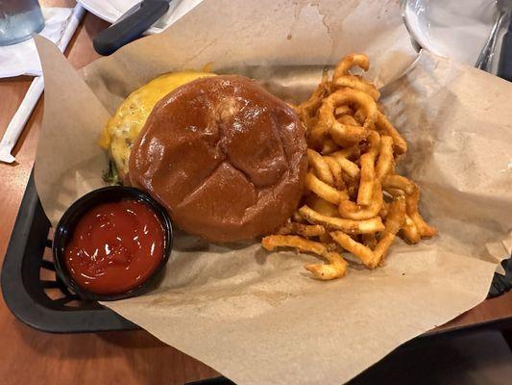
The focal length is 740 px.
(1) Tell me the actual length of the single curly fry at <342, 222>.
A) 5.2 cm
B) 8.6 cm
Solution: A
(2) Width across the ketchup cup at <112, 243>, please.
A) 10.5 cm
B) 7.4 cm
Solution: B
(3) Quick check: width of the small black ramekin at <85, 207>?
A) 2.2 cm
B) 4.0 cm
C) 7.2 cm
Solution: C
